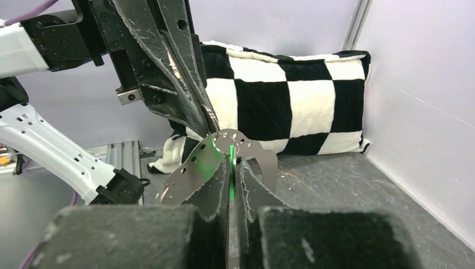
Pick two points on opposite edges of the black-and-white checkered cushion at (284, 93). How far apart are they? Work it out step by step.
Physical size ≈ 26.8 cm
Edge pixels: (281, 152), (287, 56)
Size in pixels = √((287 - 281)² + (152 - 56)²) = 96 px
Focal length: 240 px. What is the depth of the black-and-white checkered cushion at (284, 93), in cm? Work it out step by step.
Distance = focal length · physical size / size in pixels = 240 · 26.8 / 96 = 67.0 cm
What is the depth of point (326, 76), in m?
0.678
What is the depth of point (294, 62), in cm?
66.6
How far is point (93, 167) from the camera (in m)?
0.432
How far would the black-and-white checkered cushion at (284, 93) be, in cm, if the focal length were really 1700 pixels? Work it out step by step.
Distance = focal length · physical size / size in pixels = 1700 · 26.8 / 96 = 474.6 cm
